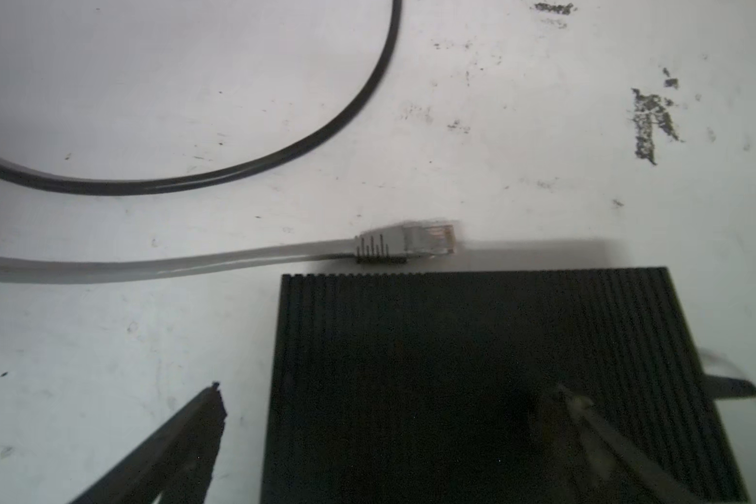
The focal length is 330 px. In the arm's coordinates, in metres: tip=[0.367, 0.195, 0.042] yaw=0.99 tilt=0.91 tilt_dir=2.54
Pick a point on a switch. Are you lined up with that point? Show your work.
Switch: pixel (476, 332)
Spot straight below the gripper: (381, 400)
Gap right in the image ~ 0.032 m
Gap up in the image ~ 0.019 m
Image right, in the arm's axes = (cos(yaw), sin(yaw)) = (cos(0.99), sin(0.99)) = (0.549, 0.836)
Image up, in the arm's axes = (-sin(yaw), cos(yaw)) = (-0.836, 0.549)
Move = gap right * image right + gap up * image up = 0.032 * (0.549, 0.836) + 0.019 * (-0.836, 0.549) = (0.002, 0.037) m
New position = tip + move = (0.367, 0.195) + (0.002, 0.037) = (0.369, 0.232) m
Length of the move = sqrt(0.002**2 + 0.037**2) = 0.037 m
Lined up (within 0.02 m)? 0.037 >= 0.02, so no
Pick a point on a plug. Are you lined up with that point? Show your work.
Plug: pixel (426, 238)
Spot straight below the gripper: (381, 400)
Gap right in the image ~ 0.020 m
Gap up in the image ~ 0.056 m
Image right, in the arm's axes = (cos(yaw), sin(yaw)) = (cos(0.99), sin(0.99)) = (0.549, 0.836)
Image up, in the arm's axes = (-sin(yaw), cos(yaw)) = (-0.836, 0.549)
Move = gap right * image right + gap up * image up = 0.020 * (0.549, 0.836) + 0.056 * (-0.836, 0.549) = (-0.036, 0.047) m
New position = tip + move = (0.367, 0.195) + (-0.036, 0.047) = (0.331, 0.242) m
Length of the move = sqrt((-0.036)**2 + 0.047**2) = 0.059 m
Lined up (within 0.02 m)? 0.059 >= 0.02, so no
